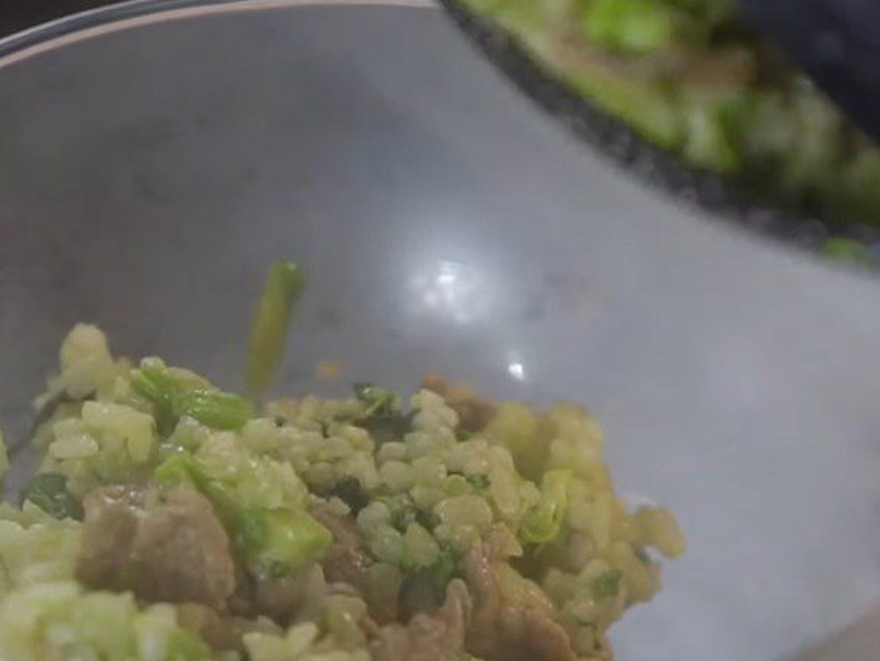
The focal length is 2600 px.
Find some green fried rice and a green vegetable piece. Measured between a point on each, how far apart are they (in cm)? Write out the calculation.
Green fried rice: pixel (280, 549), depth ≈ 41.3 cm
Green vegetable piece: pixel (272, 325), depth ≈ 51.4 cm
Difference across the image ≈ 4.0 cm
Depth difference = 51.4 - 41.3 = 10.1 cm
Straight-line distance = sqrt(difference across the image^2 + depth difference^2) = sqrt(4.0^2 + 10.1^2) = 10.9 cm
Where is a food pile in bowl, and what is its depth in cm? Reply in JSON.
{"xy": [286, 643], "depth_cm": 39.2}
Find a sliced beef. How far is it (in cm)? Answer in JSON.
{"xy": [156, 546], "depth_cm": 40.1}
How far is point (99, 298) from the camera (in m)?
0.500
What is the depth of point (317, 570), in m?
0.416
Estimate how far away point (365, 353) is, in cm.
51.8
